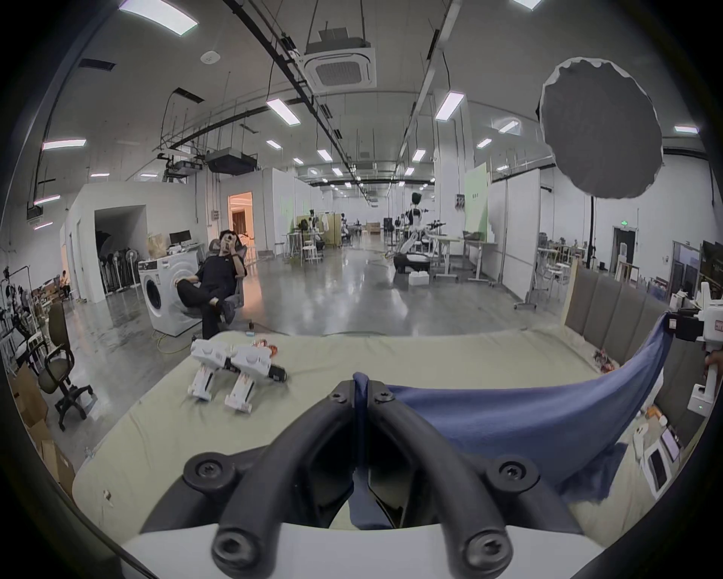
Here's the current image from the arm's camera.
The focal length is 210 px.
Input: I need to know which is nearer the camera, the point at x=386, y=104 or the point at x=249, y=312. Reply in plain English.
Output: Closer: the point at x=249, y=312
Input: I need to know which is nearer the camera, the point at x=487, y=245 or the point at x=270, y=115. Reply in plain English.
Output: Closer: the point at x=487, y=245
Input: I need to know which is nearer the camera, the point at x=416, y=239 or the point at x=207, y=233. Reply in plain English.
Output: Closer: the point at x=416, y=239
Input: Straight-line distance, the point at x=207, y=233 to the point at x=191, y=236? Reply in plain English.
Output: About 0.57m apart.
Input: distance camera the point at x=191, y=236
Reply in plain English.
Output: The depth is 5.38m.
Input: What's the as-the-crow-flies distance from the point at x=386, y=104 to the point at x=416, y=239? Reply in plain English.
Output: approx 4.24m
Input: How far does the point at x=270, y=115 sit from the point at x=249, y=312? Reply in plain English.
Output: They're about 5.59m apart.
